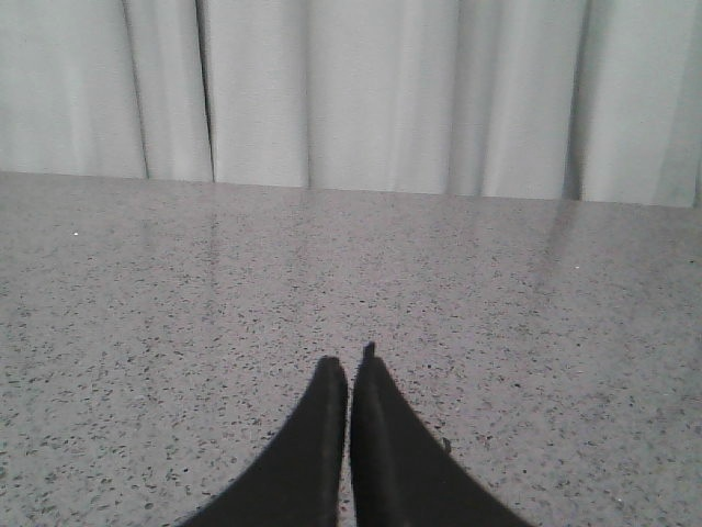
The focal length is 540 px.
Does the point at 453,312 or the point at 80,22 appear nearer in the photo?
the point at 453,312

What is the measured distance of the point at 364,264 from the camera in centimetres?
41.9

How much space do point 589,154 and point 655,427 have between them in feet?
1.380

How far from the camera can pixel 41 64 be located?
1.834 feet

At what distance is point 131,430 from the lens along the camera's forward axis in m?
0.236

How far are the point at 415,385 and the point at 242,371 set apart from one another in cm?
8.9

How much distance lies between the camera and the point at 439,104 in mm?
574

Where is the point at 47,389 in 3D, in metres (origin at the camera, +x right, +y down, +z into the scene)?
(-0.145, 0.070, 0.260)

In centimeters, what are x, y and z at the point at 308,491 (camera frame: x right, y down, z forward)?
(-0.5, 3.1, 6.7)

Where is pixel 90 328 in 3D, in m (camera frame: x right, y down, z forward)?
(-0.149, 0.050, 0.311)

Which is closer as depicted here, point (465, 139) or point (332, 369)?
point (332, 369)

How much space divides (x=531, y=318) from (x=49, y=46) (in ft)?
1.731

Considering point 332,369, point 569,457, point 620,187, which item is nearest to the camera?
point 332,369

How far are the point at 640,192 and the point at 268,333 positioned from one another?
1.611 feet

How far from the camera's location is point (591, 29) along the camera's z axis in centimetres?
58.4

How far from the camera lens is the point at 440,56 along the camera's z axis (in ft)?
1.815

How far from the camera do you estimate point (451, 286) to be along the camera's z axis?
39.0 centimetres

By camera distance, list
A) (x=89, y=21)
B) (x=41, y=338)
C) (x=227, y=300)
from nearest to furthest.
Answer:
(x=41, y=338) → (x=227, y=300) → (x=89, y=21)

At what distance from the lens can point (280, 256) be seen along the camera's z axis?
42.3cm

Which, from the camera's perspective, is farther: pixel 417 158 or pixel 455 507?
pixel 417 158

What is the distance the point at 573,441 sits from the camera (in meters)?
0.245

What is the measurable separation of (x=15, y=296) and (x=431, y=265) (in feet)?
0.937

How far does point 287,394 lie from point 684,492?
6.84 inches
